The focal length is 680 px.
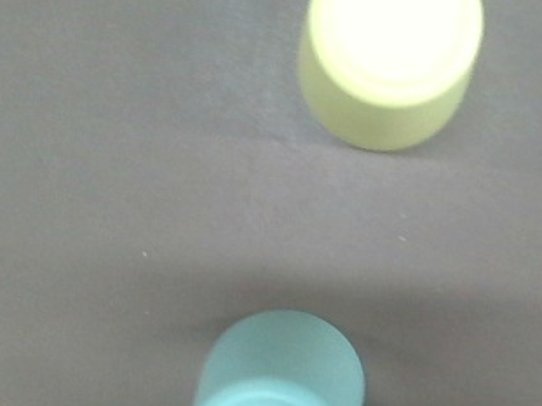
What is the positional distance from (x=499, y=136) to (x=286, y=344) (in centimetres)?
13.1

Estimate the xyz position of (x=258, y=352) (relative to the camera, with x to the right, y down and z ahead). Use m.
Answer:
(-0.004, 0.058, 0.257)

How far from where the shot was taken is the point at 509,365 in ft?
0.97

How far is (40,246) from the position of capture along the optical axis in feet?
1.04

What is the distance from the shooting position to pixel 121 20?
0.31m

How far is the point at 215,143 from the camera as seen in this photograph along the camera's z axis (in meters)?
0.31

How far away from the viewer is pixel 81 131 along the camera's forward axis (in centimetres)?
31.5

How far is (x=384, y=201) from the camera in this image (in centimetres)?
30.0

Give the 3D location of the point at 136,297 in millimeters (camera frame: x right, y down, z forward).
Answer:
(-61, 43, 314)

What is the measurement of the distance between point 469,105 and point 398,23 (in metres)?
0.09

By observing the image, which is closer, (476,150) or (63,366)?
(476,150)

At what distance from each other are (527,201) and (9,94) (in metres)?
0.24

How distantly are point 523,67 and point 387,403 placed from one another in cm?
16.3

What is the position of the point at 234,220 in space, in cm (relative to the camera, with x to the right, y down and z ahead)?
(-1.6, 0.8, 30.8)

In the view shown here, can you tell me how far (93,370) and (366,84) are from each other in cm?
18.8

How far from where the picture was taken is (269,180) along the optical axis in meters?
0.31

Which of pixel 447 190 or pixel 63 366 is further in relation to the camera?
pixel 63 366

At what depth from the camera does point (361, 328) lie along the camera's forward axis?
30.2 cm

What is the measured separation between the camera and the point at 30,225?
31.8cm

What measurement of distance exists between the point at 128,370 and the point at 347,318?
104 mm
